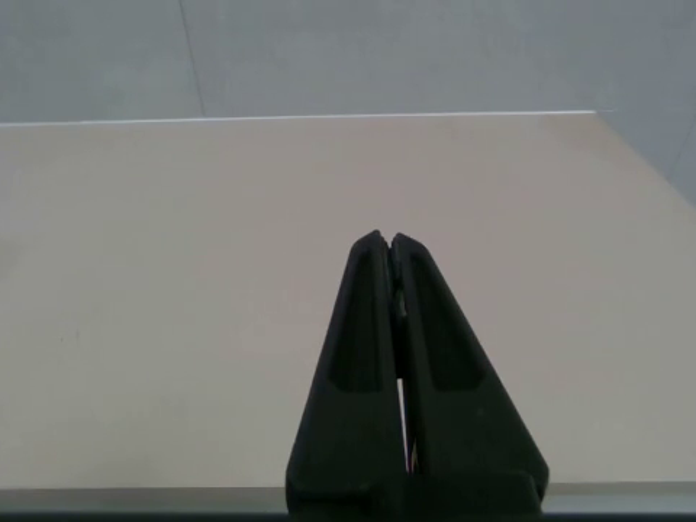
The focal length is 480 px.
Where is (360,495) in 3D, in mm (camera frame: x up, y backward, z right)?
(-30, -61, 2)

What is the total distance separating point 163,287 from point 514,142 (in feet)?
1.417

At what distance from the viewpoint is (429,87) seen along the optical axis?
641mm

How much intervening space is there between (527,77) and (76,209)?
22.55 inches

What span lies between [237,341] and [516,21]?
20.22 inches

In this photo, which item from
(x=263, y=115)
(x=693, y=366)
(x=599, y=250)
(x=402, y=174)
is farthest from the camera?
(x=263, y=115)

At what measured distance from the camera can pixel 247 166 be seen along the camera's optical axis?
557 mm

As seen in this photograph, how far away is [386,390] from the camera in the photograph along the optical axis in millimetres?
75

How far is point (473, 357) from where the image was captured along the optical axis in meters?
0.080

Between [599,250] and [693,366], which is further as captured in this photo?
[599,250]

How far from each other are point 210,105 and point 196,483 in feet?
1.758

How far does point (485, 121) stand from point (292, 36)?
27.3 cm

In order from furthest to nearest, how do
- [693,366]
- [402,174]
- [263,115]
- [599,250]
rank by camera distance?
[263,115] → [402,174] → [599,250] → [693,366]

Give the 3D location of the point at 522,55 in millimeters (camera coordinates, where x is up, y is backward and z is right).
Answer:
(267, -610, 226)

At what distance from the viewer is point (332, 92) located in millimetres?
651

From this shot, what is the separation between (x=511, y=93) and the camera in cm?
64.2

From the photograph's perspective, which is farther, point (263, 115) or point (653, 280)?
point (263, 115)

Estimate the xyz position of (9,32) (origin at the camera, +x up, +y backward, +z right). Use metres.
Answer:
(0.299, -0.622, -0.443)

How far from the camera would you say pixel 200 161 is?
566mm

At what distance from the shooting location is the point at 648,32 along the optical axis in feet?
1.923

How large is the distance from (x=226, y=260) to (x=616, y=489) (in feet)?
1.112

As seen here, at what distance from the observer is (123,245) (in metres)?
0.454
